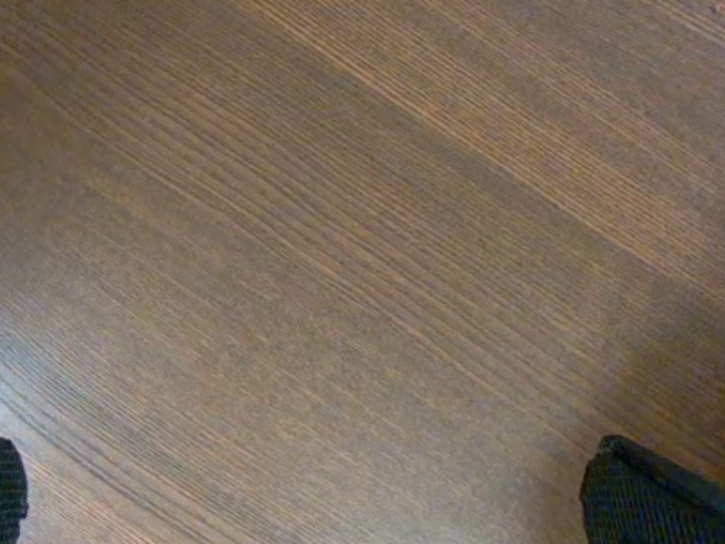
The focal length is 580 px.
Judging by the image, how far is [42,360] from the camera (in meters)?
0.319

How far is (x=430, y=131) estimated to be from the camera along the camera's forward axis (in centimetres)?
32.8

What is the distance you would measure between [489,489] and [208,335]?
0.177 metres

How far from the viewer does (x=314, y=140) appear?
1.068ft

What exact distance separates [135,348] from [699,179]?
0.327m

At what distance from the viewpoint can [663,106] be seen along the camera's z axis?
0.332 meters

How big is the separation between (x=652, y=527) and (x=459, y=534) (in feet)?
0.881

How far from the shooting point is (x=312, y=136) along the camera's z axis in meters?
0.325

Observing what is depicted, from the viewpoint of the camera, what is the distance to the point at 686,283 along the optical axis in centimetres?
33.1

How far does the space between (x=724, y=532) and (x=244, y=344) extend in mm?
276

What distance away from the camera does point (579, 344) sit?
1.079 ft

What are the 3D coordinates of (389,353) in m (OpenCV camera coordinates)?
(0.014, 0.045, 0.326)

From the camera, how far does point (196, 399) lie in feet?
1.057

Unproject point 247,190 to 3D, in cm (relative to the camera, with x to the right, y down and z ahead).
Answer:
(-6.5, -4.6, 32.4)

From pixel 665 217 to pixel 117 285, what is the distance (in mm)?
308

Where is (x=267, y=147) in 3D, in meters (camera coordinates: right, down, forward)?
(-0.054, -0.070, 0.325)

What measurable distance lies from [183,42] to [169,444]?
0.230 m

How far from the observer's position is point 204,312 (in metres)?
0.323
